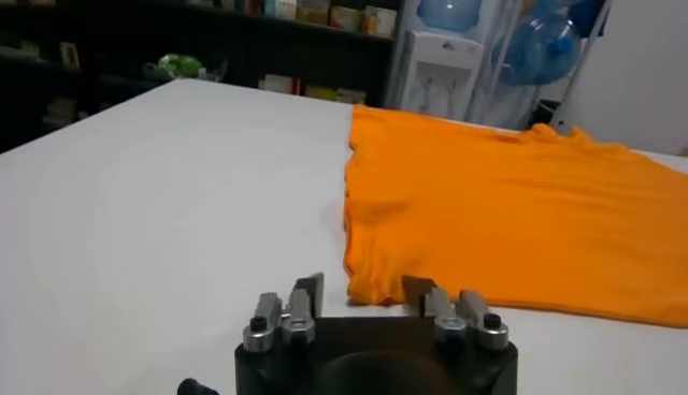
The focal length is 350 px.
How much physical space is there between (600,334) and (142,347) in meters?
0.270

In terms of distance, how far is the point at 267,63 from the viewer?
1.856m

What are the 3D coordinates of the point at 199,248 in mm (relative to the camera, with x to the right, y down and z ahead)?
(-102, 33, 243)

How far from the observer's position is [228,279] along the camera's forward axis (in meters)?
0.221

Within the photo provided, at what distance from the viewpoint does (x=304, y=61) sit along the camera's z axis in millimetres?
1842

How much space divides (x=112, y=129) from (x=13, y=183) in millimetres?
131

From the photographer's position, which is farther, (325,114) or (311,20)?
(311,20)

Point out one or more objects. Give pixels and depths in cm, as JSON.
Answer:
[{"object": "T-shirt", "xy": [516, 216], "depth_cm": 34.6}]

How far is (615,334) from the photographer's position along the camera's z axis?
0.228m

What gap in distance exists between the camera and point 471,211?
0.342 m

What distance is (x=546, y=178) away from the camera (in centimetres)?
44.6

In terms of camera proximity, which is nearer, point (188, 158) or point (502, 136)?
point (188, 158)

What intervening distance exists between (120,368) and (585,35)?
1861 mm

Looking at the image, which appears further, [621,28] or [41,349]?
[621,28]

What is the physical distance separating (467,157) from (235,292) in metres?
0.359

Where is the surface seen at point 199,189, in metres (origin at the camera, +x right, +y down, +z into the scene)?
(-0.130, -0.010, 0.310)

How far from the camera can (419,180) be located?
38.2 centimetres

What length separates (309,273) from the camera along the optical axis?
0.238 m
